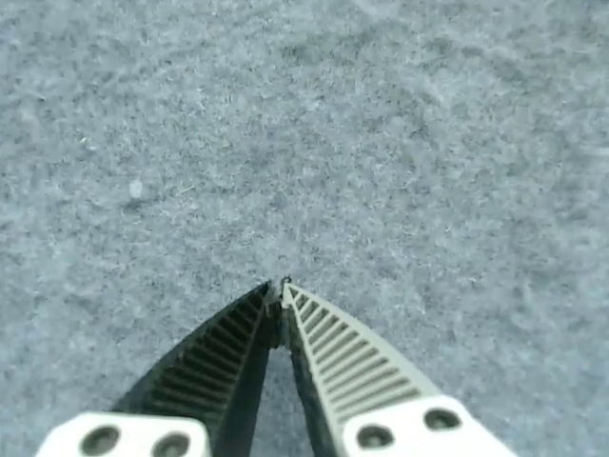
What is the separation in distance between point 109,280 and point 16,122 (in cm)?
6.2

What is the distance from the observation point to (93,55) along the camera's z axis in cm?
14.1

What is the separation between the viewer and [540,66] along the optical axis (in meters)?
0.131

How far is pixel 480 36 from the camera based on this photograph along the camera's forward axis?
13.3 centimetres

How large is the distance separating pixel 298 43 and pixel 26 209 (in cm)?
10.3

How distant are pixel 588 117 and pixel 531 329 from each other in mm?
66

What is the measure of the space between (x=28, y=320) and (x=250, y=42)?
0.113 m

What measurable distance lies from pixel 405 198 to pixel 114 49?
106 mm

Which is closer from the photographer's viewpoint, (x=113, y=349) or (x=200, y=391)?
(x=200, y=391)

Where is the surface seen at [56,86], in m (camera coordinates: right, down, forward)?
(-0.081, -0.047, 0.142)

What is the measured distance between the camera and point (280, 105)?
0.447ft

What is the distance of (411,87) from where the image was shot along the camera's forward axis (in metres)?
0.134

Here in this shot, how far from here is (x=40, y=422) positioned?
0.441 ft

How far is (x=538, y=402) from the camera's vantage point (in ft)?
0.411

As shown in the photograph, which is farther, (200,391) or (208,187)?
(208,187)

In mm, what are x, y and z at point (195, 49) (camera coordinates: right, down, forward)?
(-35, -58, 139)

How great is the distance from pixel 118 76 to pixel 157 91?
1.4cm

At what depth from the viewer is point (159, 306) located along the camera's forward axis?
13.5 centimetres

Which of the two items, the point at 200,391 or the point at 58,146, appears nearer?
the point at 200,391

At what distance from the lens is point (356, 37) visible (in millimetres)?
136

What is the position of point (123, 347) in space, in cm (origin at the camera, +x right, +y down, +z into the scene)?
(-5.6, 3.7, 13.5)
